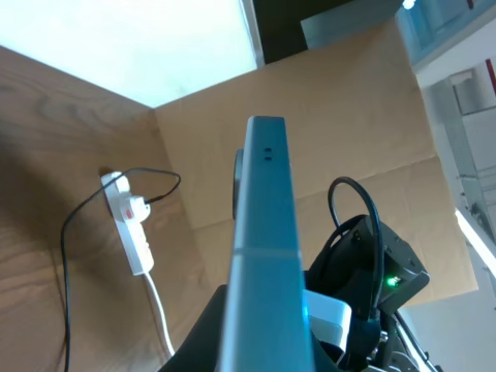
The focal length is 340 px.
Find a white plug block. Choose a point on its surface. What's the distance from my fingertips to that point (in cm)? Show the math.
Where the fingertips would meet: at (245, 305), depth ≈ 9.5 cm
White plug block: at (129, 210), depth ≈ 63.0 cm
Forward = object depth − fingertip depth = 63.0 − 9.5 = 53.5 cm
Right of the fingertips ≈ -22.3 cm
Down from the fingertips ≈ 1.1 cm
Straight-line distance = √(forward² + right² + down²) = √(53.5² + (-22.3)² + 1.1²) = 58.0 cm
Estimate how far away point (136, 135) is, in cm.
88.7
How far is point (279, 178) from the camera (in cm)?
9.8
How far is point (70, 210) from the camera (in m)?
0.532
